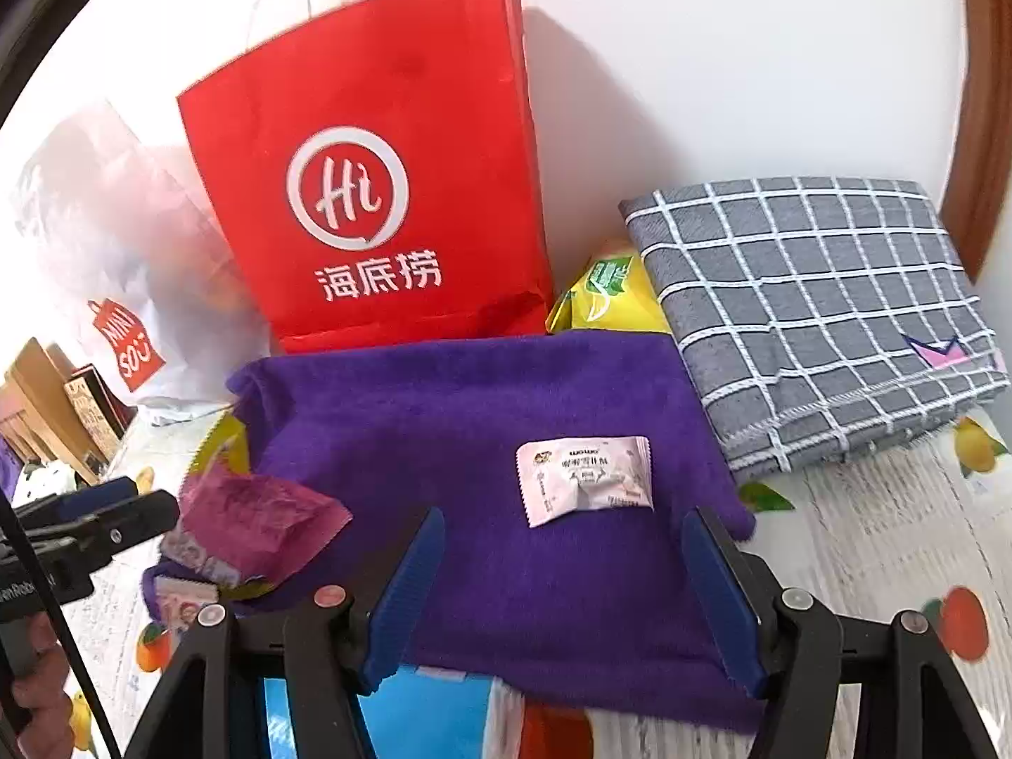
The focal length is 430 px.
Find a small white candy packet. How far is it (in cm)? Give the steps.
Pixel: (564, 475)
Opposite edges: (520, 486), (650, 465)
Apparent size = sqrt((650 - 520)^2 + (486 - 465)^2) = 132 px
True size: about 7.2 cm
Depth = focal length * true size / apparent size = 430 * 7.2 / 132 = 23.5 cm
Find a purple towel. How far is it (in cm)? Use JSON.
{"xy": [580, 608], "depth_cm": 19.1}
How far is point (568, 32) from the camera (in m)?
0.242
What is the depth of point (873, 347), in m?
0.257
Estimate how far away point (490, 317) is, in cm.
29.2
